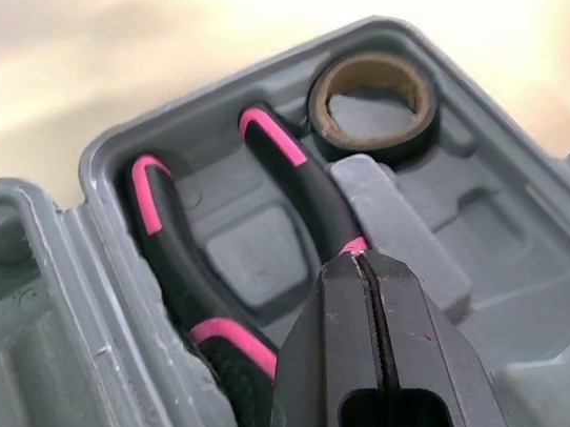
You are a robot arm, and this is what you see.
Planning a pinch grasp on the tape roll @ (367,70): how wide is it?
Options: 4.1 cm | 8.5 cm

4.1 cm

